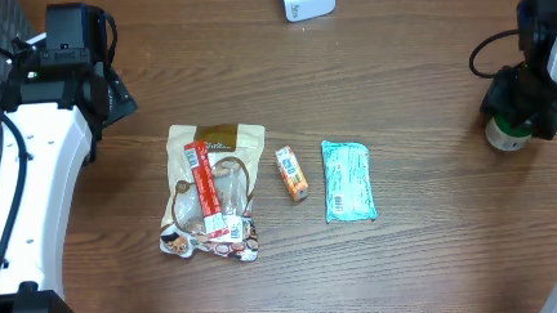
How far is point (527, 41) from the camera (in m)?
0.69
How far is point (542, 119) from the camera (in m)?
0.82
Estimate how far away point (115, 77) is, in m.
0.75
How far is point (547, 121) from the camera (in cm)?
81.7
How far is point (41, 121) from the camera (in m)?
0.50
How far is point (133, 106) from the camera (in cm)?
75.5
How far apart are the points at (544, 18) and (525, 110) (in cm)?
16.9
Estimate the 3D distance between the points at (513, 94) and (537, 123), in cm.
5.3
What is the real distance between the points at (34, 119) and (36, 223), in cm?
10.5
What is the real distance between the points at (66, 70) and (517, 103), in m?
0.58
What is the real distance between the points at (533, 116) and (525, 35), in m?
0.16
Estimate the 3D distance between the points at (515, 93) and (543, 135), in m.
0.09
